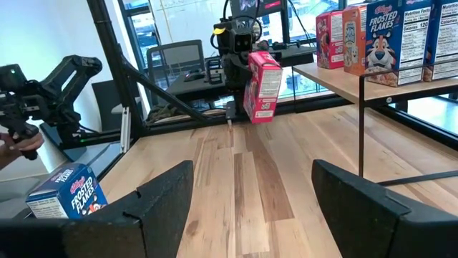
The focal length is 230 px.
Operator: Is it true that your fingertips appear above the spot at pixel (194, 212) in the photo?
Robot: Yes.
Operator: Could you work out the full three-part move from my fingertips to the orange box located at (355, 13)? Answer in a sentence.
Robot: From the current fingertip position, the orange box located at (355, 13) is reached by moving 20.8 centimeters to the right, 10.5 centimeters up and 36.7 centimeters forward.
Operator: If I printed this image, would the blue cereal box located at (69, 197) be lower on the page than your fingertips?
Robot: Yes.
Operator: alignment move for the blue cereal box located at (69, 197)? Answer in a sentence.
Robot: Aligning the claw with the blue cereal box located at (69, 197) in the end effector's frame takes 21.7 centimeters to the left and 12.5 centimeters down.
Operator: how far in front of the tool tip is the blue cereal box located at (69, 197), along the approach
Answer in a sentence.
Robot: Along the gripper's pointing direction, the blue cereal box located at (69, 197) lies ahead of the fingertips by 14.3 centimeters.
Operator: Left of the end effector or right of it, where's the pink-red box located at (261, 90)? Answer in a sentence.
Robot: Aligning the TCP with the pink-red box located at (261, 90) requires a shift to the right.
